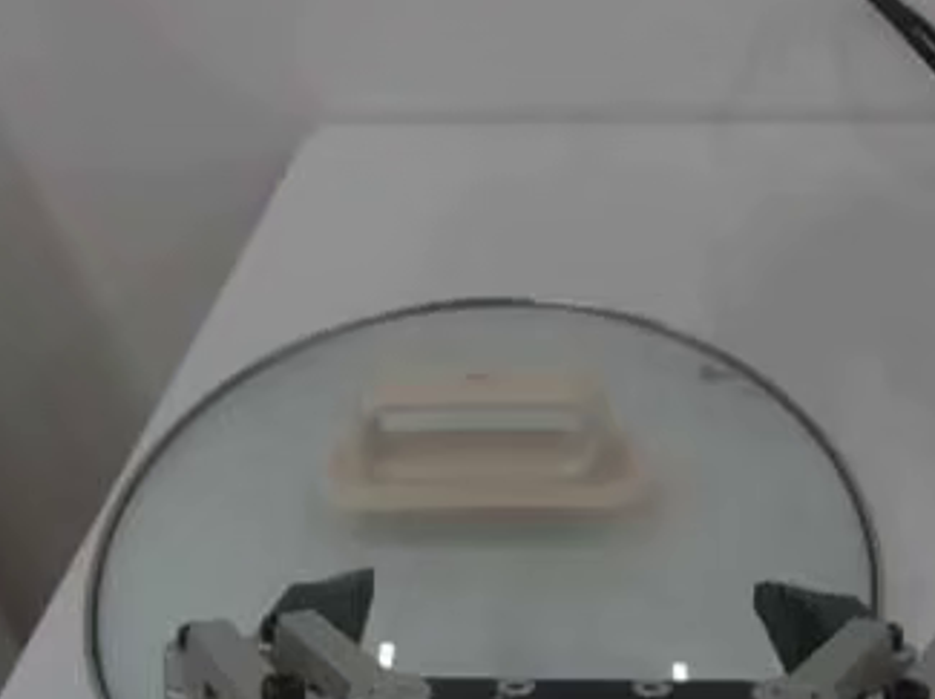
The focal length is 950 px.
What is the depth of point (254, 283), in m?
0.485
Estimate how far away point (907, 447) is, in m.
0.390
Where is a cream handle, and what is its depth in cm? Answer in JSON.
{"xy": [490, 458], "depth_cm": 33.0}
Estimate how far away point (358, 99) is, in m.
0.625
